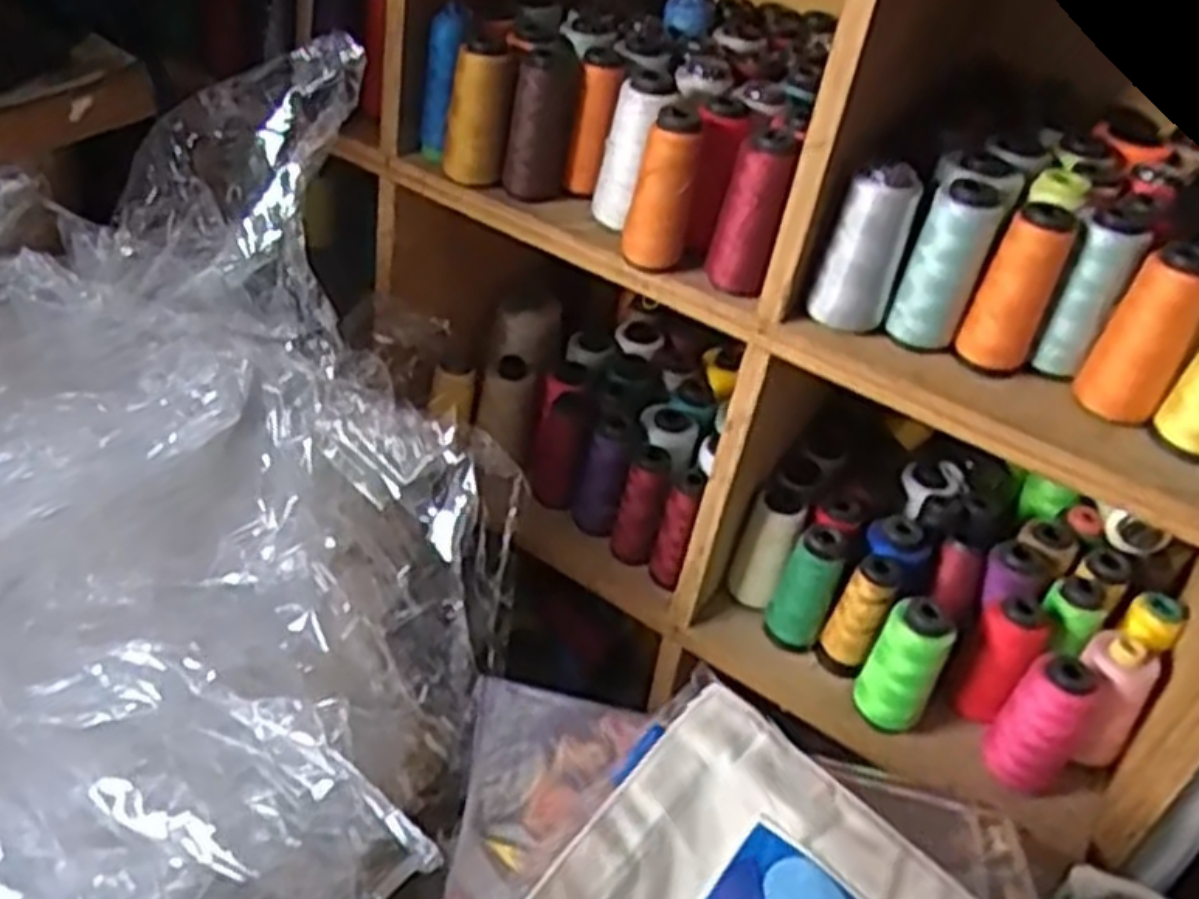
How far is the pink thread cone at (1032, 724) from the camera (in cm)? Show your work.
Edge pixels: (1083, 663), (999, 785)
Physical span: about 10.7 cm
Span in pixels = sqrt((1083 - 999)^2 + (785 - 663)^2) = 148 px
Focal length: about 1060 px
Distance = focal length * physical span / span in pixels = 1060 * 10.7 / 148 = 76.6 cm
